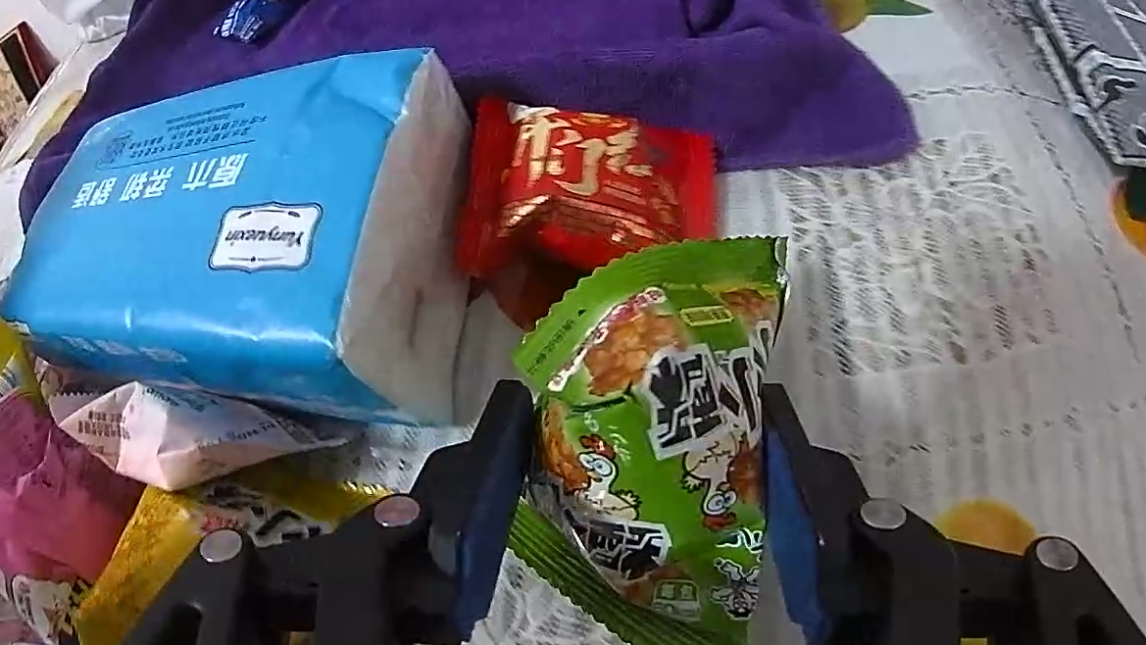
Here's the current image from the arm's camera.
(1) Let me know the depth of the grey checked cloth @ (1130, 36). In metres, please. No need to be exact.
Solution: 0.17 metres
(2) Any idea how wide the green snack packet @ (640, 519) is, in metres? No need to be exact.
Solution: 0.04 metres
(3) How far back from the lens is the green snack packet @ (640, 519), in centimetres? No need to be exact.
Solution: 9 centimetres
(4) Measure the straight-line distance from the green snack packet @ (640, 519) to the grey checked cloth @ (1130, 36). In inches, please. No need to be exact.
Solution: 10 inches
